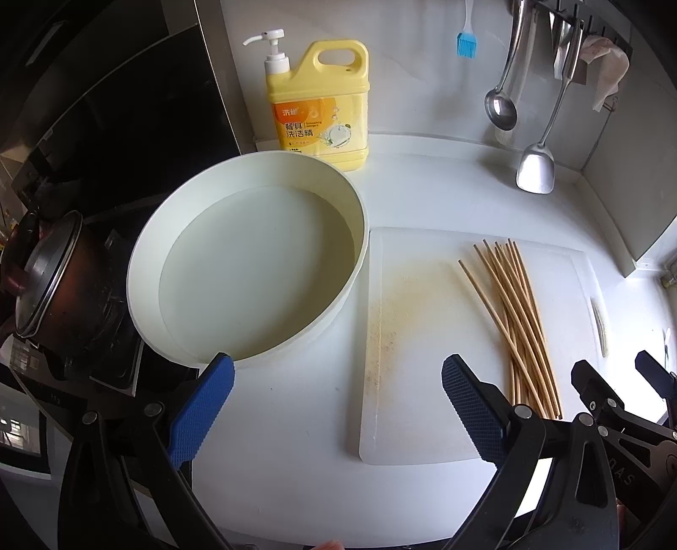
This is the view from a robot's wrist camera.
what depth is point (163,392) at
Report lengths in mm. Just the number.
239
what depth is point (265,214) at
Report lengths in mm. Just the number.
327
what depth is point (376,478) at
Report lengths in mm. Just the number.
192
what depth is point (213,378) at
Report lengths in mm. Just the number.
85
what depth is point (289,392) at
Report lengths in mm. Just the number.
243
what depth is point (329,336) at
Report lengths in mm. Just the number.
268
